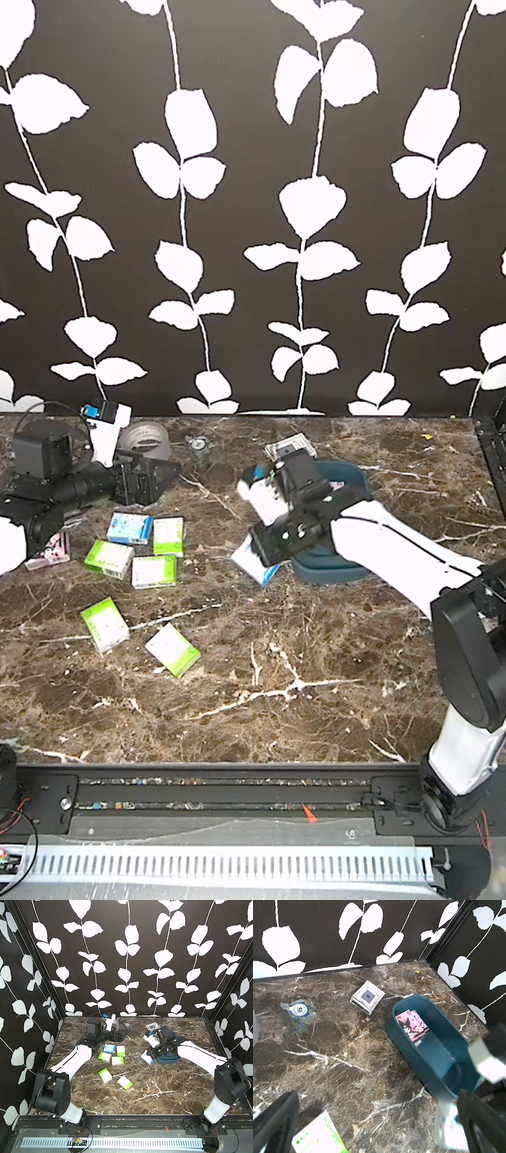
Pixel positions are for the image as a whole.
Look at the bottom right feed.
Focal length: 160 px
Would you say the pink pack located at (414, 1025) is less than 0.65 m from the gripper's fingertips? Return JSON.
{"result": true}

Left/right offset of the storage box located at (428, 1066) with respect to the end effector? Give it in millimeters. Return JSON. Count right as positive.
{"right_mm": 96}

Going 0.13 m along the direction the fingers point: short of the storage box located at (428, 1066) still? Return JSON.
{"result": true}

